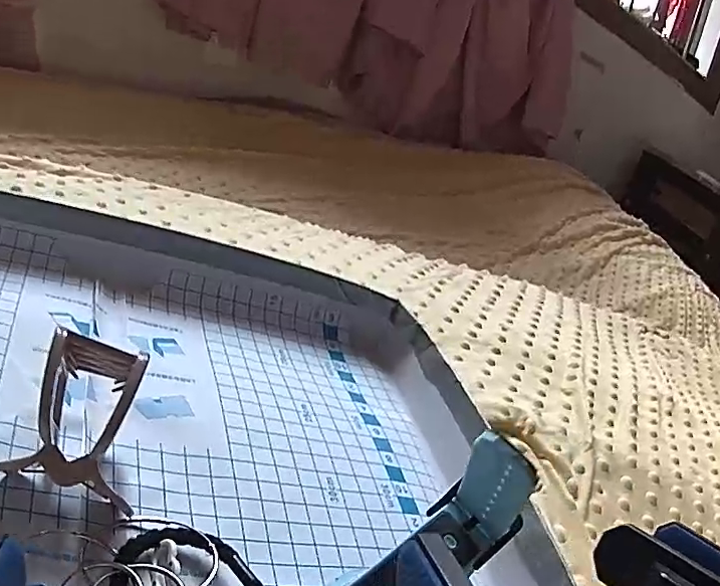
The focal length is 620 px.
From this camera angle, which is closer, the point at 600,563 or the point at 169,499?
the point at 600,563

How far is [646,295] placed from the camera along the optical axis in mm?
918

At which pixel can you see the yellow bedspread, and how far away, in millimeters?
(625, 326), 675 millimeters

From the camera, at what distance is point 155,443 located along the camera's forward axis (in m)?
0.224

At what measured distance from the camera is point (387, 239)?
806 mm

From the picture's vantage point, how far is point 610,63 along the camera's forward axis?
1.390m

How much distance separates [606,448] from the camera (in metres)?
0.386

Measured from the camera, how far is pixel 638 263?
1.003 meters

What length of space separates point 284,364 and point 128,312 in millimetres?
85

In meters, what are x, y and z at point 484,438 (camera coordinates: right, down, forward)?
(0.032, 0.035, 0.149)

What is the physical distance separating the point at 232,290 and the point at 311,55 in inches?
32.30

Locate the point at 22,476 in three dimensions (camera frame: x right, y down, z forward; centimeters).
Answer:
(-11.2, 6.1, 17.9)

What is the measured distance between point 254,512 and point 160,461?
4.1 centimetres

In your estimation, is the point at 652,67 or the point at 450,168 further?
the point at 652,67

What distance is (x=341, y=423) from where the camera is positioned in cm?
29.4

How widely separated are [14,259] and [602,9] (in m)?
1.463

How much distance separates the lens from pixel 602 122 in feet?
4.799
